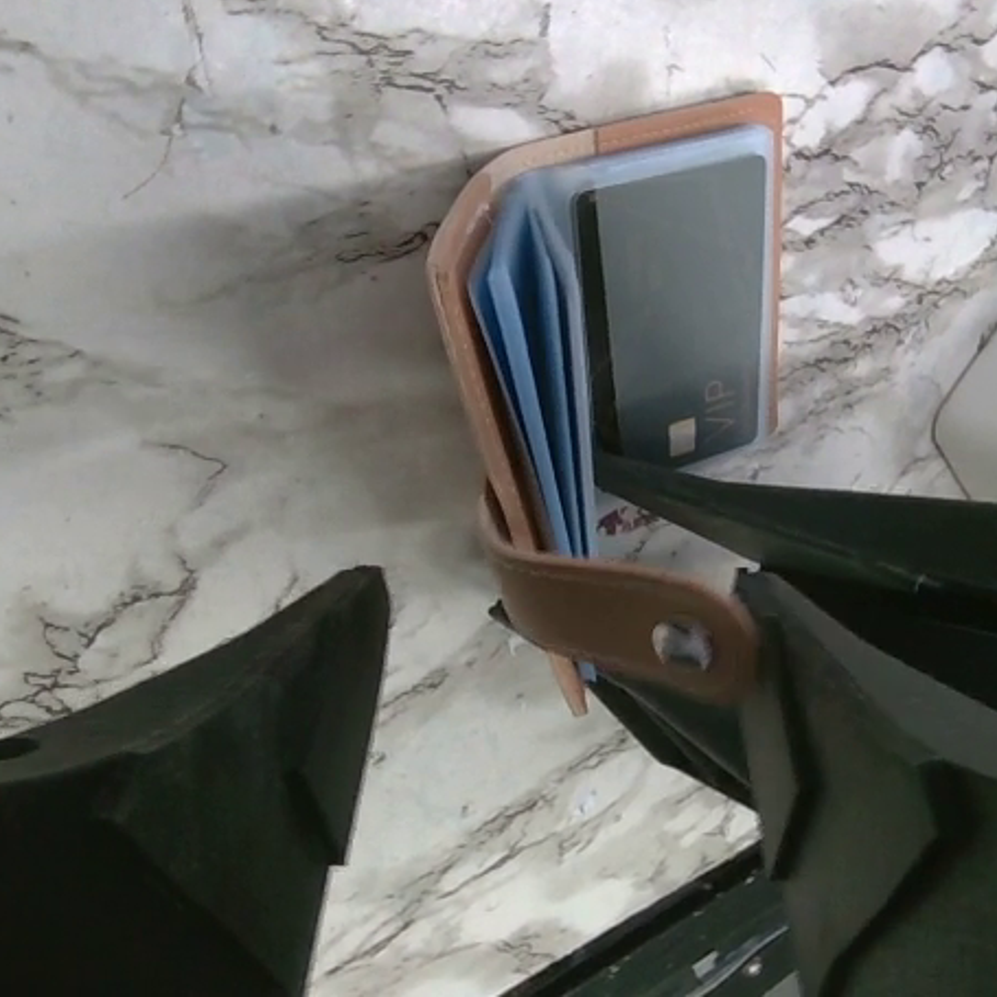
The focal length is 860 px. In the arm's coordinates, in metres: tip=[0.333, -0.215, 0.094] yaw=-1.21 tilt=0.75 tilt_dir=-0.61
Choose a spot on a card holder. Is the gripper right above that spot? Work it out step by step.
Card holder: pixel (597, 612)
Spot straight below the gripper: (368, 443)
Offset right in the picture ~ 0.002 m
Offset up in the picture ~ -0.002 m
Picture right, in the arm's axes = (cos(yaw), sin(yaw)) = (cos(-1.21), sin(-1.21)) = (0.353, -0.936)
Picture up, in the arm's axes = (-sin(yaw), cos(yaw)) = (0.936, 0.353)
Move = offset right * picture right + offset up * picture up = 0.002 * (0.353, -0.936) + (-0.002) * (0.936, 0.353) = (-0.001, -0.003) m
Goal = tip + move = (0.333, -0.215) + (-0.001, -0.003) = (0.332, -0.218) m
Length of the move = sqrt((-0.001)**2 + (-0.003)**2) = 0.003 m
Lined up (within 0.02 m)? 0.003 < 0.02, so yes
